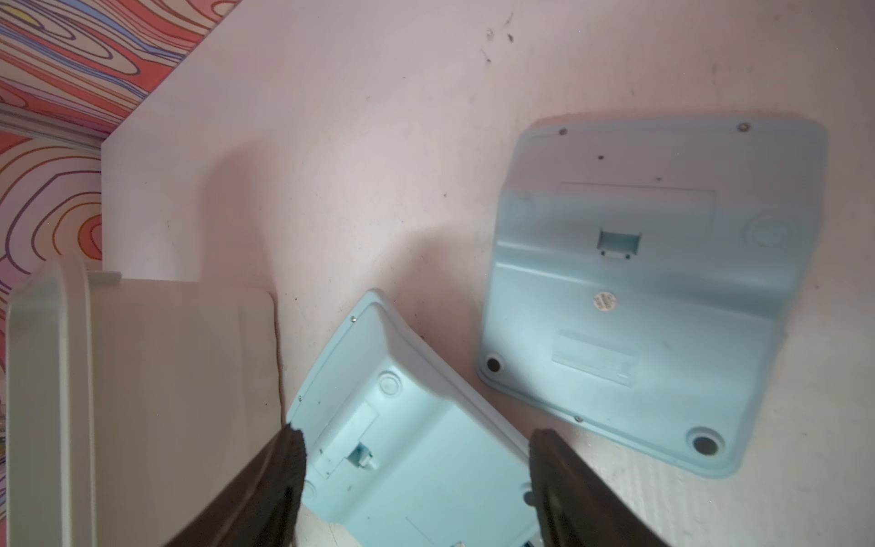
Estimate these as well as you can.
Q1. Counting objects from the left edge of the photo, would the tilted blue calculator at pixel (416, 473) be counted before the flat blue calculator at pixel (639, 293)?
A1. yes

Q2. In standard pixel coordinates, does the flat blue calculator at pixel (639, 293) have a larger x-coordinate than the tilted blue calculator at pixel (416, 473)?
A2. yes

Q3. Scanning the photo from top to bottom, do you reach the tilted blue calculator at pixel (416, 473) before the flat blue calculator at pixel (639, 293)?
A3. no

